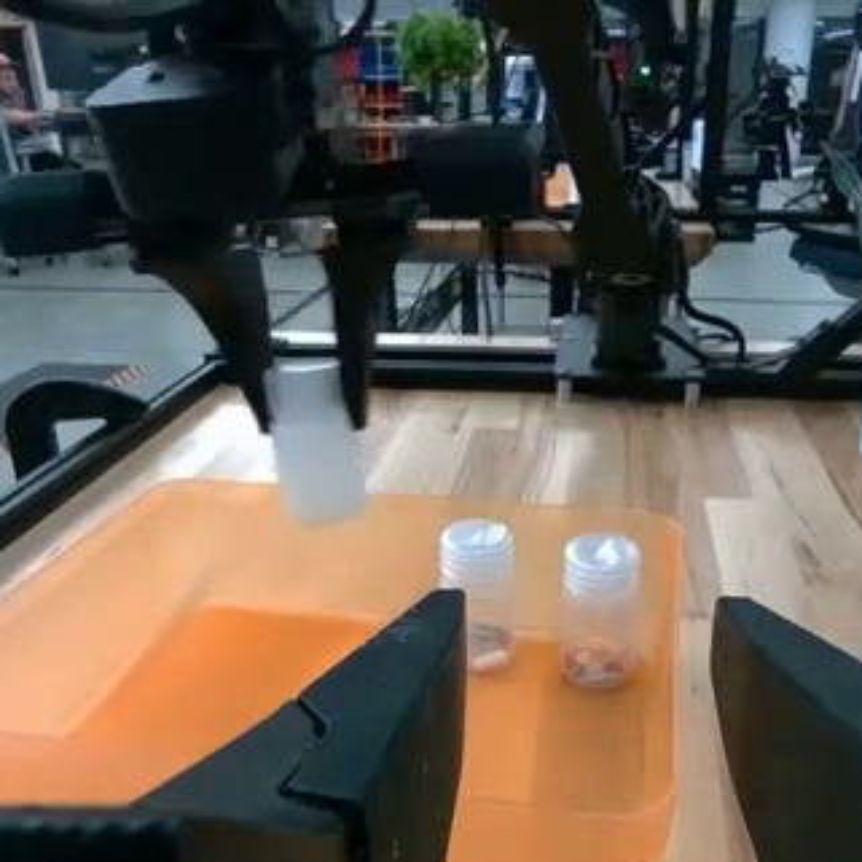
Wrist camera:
can u tell if the small whitish pill bottle near (476, 541) is left or right of gripper
Answer in a sentence.
The answer is left.
tcp to the small whitish pill bottle near (476, 541) along the approach axis, how far
Tell me briefly.
25.4cm or so.
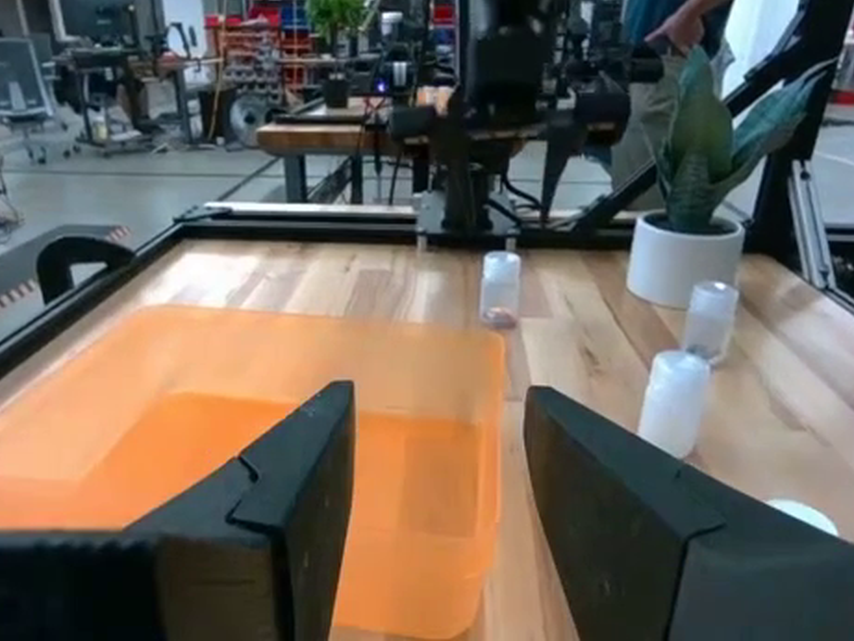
can u tell if the bottle near (678, 378) is left or right of gripper
Answer in a sentence.
The answer is right.
tcp to the bottle near (678, 378) along the approach axis, how far
Tell me briefly.
22.3cm or so.
